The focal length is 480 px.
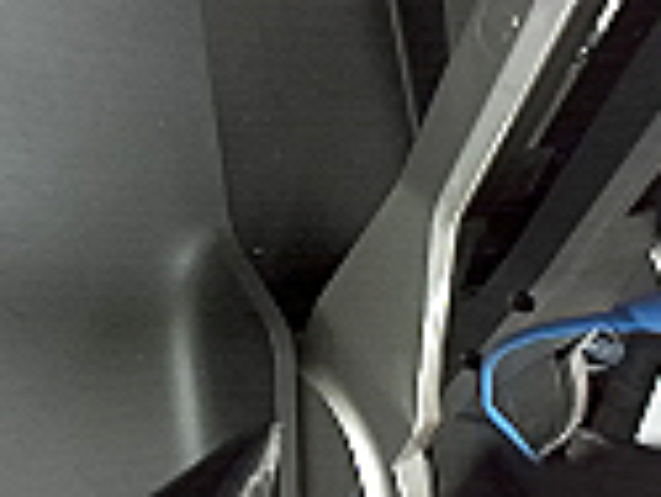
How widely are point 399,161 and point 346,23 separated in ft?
0.341

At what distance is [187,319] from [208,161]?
0.078 metres

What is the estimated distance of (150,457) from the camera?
0.223 meters

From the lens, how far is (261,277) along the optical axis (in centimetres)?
28.5

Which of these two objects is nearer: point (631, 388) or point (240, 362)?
point (240, 362)

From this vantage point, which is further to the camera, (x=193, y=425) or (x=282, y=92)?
(x=282, y=92)

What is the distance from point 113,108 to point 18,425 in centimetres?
13.8

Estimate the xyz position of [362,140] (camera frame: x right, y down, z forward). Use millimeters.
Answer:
(23, -77, 340)

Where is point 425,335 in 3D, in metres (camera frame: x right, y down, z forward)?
(0.037, 0.034, 0.184)

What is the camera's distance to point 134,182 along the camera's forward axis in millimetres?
216

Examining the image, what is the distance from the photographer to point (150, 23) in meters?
0.218

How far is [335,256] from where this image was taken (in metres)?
0.321

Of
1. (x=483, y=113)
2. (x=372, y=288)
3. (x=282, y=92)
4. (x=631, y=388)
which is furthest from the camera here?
(x=631, y=388)

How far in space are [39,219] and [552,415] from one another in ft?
0.954

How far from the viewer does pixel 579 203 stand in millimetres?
152

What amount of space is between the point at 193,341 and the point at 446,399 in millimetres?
121

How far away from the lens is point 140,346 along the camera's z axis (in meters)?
0.218

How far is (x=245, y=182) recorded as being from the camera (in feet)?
0.925

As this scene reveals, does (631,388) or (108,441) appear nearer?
(108,441)

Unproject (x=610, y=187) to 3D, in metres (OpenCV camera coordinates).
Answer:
(0.087, -0.019, 0.146)

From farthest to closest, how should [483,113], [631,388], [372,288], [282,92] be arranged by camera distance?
[631,388], [282,92], [372,288], [483,113]

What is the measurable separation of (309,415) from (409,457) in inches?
2.11

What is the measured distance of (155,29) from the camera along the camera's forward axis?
220mm
